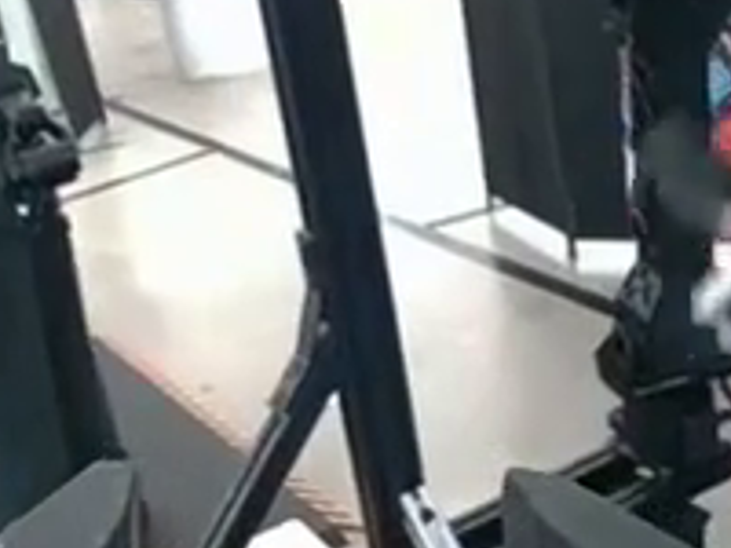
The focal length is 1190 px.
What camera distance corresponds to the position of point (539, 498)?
99mm

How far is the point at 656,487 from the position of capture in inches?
36.36

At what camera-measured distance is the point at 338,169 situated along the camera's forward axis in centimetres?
69.4

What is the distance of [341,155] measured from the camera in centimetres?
69.2

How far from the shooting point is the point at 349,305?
0.72m

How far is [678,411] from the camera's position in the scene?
0.92m

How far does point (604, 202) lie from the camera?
3647 mm

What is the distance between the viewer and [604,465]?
95.6 cm

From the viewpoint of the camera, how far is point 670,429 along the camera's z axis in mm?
924
